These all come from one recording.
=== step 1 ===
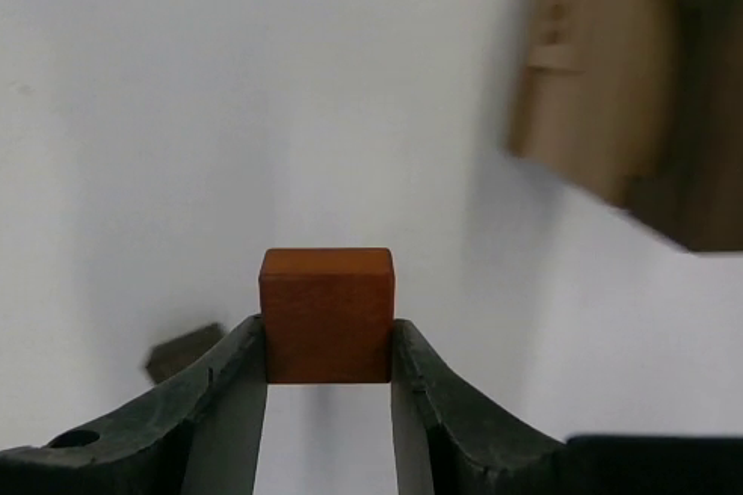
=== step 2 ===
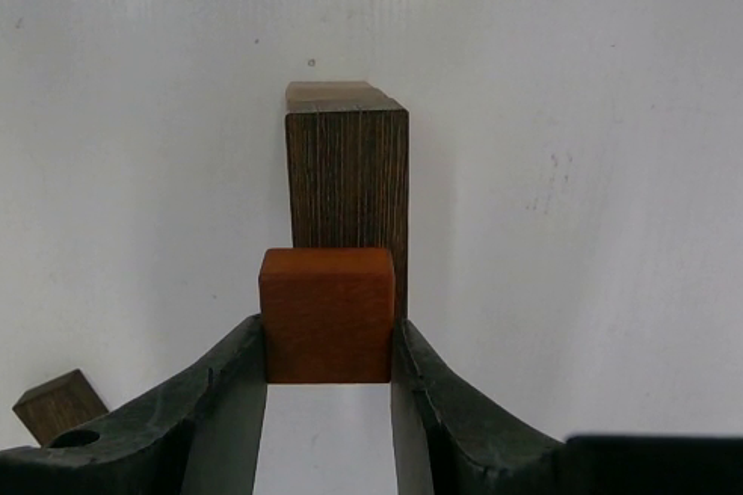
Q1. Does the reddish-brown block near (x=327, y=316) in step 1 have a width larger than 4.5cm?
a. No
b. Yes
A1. a. No

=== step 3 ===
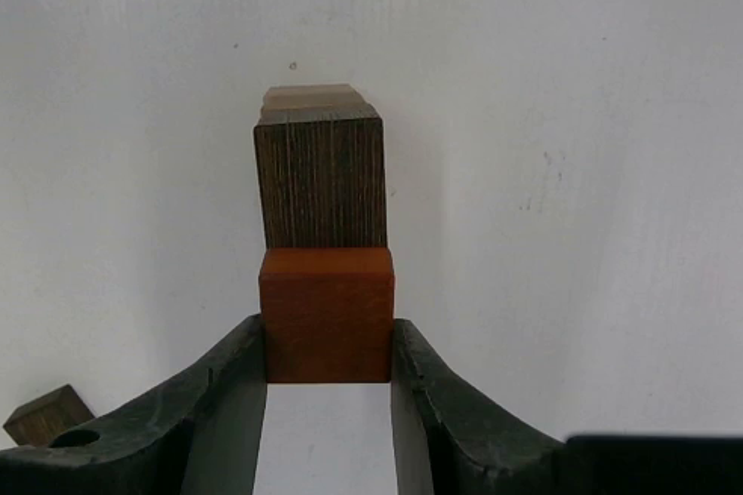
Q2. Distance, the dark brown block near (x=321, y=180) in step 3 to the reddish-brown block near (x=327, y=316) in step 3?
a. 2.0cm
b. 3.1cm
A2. b. 3.1cm

